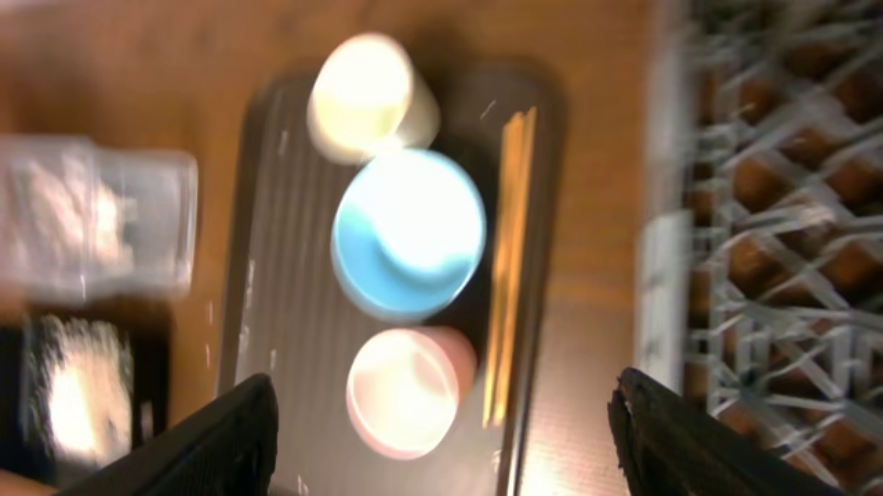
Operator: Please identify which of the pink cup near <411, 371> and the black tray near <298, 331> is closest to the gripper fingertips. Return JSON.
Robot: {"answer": "pink cup"}
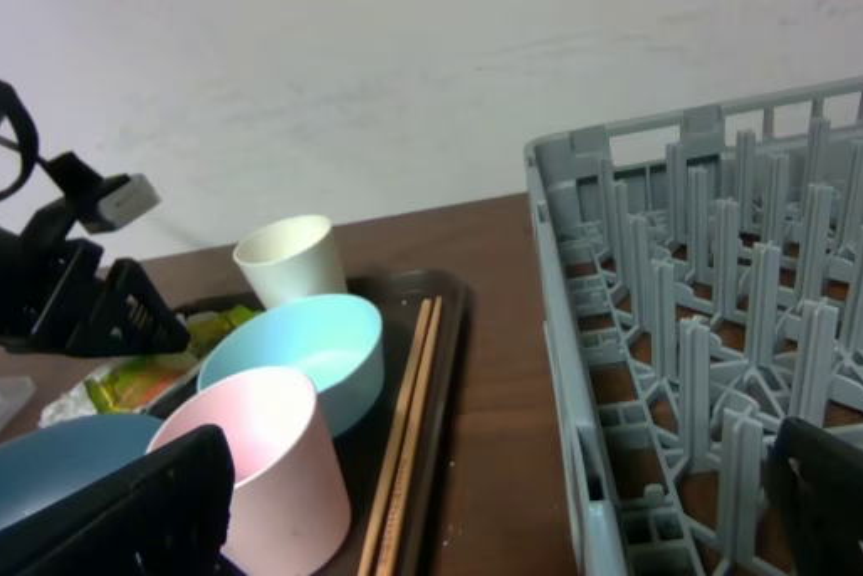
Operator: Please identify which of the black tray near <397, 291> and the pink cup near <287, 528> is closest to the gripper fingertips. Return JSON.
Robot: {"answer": "pink cup"}
